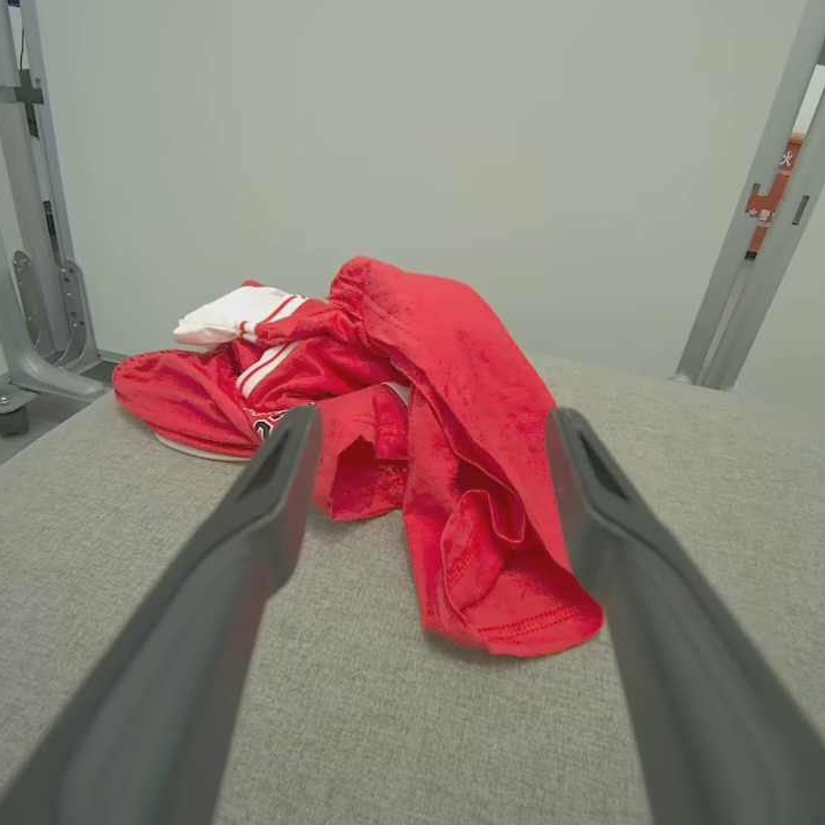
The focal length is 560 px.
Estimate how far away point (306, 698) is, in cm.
21.2
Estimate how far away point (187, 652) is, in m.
0.063
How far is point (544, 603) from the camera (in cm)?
24.9
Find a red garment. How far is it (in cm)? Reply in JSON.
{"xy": [439, 456], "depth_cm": 26.9}
